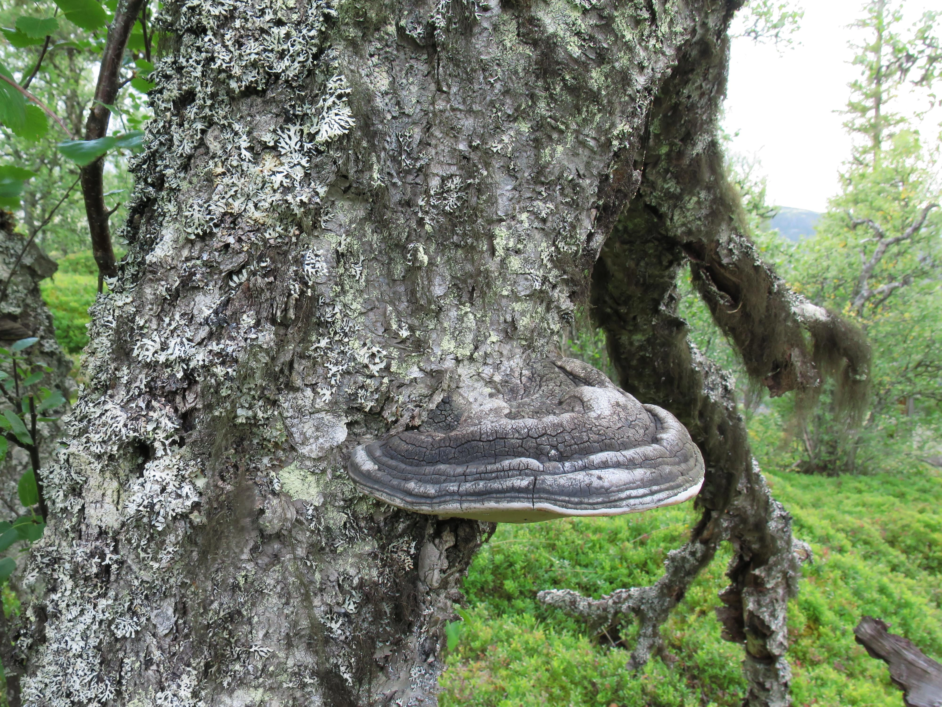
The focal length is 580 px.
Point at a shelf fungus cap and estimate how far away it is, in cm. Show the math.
Location: (534, 452)
Opposite edges: (348, 466), (692, 443)
Apparent size = √((692 - 348)² + (466 - 443)²) = 345 px
Physical size ≈ 16.8 cm
Distance from the camera = focal length · physical size / apparent size = 580 · 16.8 / 345 = 28.2 cm
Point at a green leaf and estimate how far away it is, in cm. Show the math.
Location: (99, 146)
Opposite edges: (60, 152), (143, 138)
Apparent size = √((143 - 60)² + (152 - 138)²) = 84 px
Physical size ≈ 4.2 cm
Distance from the camera = focal length · physical size / apparent size = 580 · 4.2 / 84 = 29.0 cm
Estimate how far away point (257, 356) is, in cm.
29.0
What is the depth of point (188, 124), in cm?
29.8
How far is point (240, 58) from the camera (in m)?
0.29
